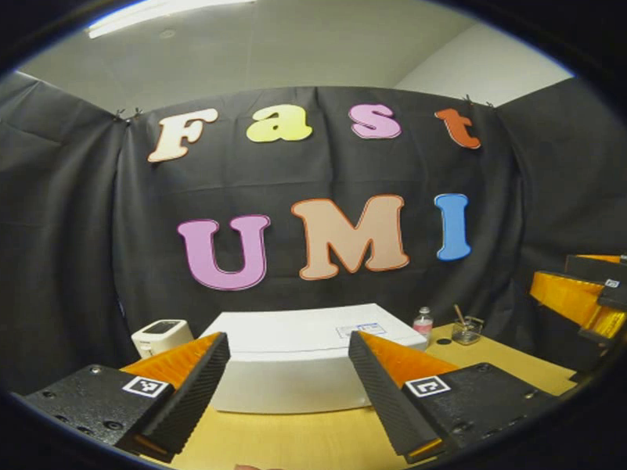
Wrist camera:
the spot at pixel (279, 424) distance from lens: 29 cm
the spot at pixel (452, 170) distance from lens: 74 cm
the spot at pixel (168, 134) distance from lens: 68 cm
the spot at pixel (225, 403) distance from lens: 31 cm
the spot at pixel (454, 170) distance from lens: 73 cm
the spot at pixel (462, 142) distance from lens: 72 cm
